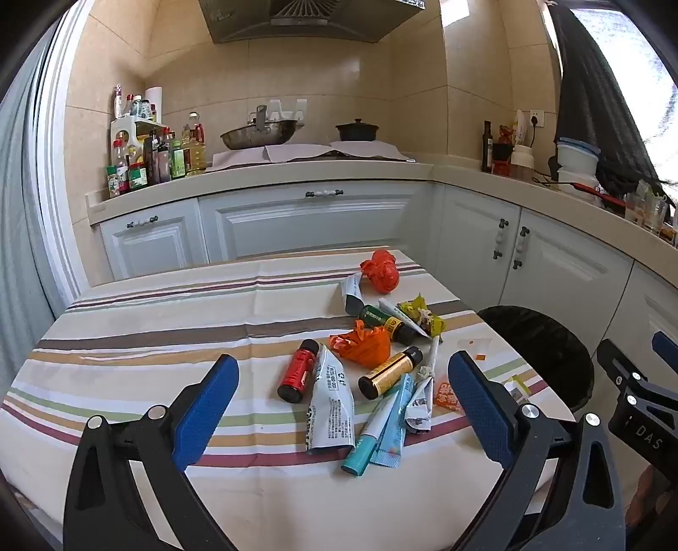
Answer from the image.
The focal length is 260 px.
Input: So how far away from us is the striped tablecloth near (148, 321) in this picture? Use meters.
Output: 0.310 m, roughly.
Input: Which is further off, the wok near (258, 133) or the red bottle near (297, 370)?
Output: the wok
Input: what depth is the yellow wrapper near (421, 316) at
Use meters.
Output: Somewhere near 0.303 m.
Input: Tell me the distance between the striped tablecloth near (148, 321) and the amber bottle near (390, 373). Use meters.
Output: ~0.349 m
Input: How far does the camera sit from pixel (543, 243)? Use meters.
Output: Close to 0.498 m.
